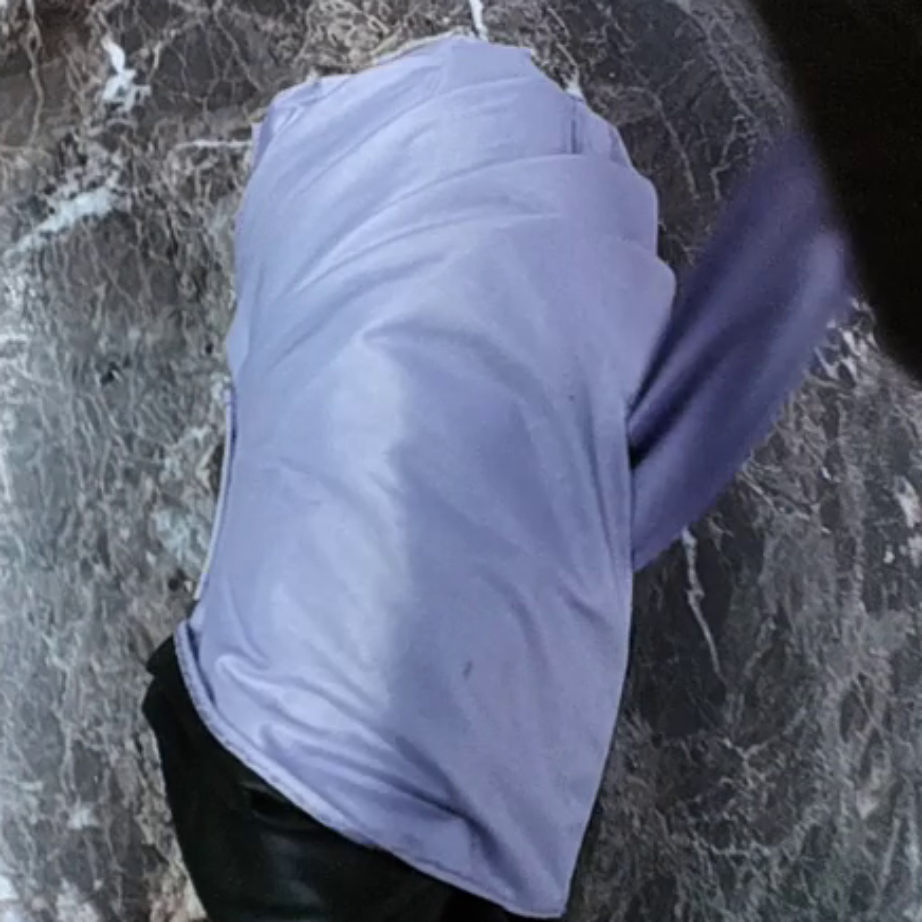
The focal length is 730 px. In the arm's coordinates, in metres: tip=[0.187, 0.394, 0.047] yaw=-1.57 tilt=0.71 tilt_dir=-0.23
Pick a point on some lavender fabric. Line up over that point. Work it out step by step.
Lavender fabric: at (489, 417)
Spot straight below the gripper: (361, 840)
Offset right in the image ≈ 0.010 m
Offset up in the image ≈ 0.053 m
Image right, in the arm's axes = (cos(yaw), sin(yaw)) = (cos(-1.57), sin(-1.57)) = (0.001, -1.000)
Image up, in the arm's axes = (-sin(yaw), cos(yaw)) = (1.000, 0.001)
Move = offset right * image right + offset up * image up = 0.010 * (0.001, -1.000) + 0.053 * (1.000, 0.001) = (0.053, -0.010) m
Goal = tip + move = (0.187, 0.394) + (0.053, -0.010) = (0.240, 0.384) m
Length of the move = sqrt(0.053^2 + (-0.010)^2) = 0.054 m
Lined up before moving (within 0.02 m)? 0.054 >= 0.02, so no
